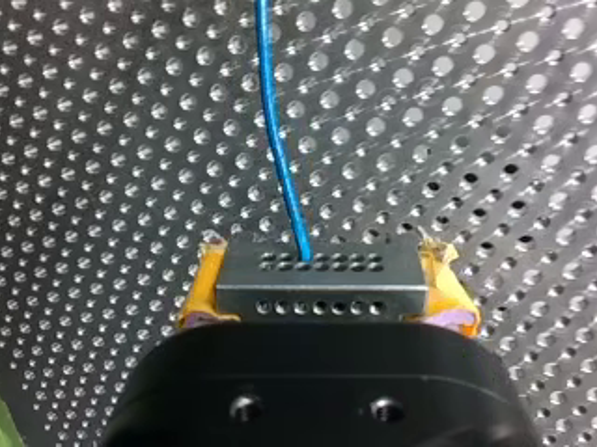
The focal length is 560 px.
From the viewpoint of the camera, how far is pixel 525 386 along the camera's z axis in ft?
1.065

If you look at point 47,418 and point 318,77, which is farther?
point 47,418

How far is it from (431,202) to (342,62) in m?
0.087

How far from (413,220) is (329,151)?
0.060 m

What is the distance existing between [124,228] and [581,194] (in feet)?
0.890

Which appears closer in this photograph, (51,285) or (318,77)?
(318,77)

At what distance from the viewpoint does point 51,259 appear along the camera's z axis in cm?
39.7

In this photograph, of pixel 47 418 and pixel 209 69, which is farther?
pixel 47 418

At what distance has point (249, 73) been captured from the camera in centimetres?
30.7

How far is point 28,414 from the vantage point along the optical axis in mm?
462

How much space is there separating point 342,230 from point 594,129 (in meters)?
0.139

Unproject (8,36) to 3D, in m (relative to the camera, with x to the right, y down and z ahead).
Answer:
(-0.171, -0.110, 0.343)

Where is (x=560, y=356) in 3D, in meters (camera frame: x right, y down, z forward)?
(0.148, 0.075, 0.311)

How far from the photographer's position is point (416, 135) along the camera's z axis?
29.1 centimetres

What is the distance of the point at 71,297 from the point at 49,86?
0.146 m

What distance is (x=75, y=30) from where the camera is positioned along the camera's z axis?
32.9 cm

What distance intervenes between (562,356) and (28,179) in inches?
13.68

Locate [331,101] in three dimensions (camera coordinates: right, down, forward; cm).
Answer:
(1.7, -6.5, 29.9)

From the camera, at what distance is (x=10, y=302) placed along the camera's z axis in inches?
16.67

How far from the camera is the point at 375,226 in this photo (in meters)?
0.316

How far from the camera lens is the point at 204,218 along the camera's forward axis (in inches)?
13.69
